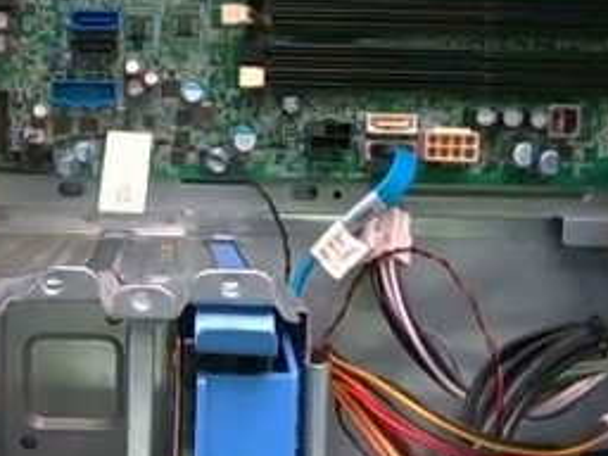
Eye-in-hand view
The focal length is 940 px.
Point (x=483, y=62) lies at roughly 33.4 centimeters from the camera.
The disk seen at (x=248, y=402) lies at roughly 19.6 centimeters from the camera.
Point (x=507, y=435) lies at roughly 31.0 centimeters from the camera.
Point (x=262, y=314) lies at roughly 19.4 centimeters from the camera.
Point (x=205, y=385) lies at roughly 19.3 centimeters from the camera.
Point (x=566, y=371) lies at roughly 35.0 centimeters from the camera.
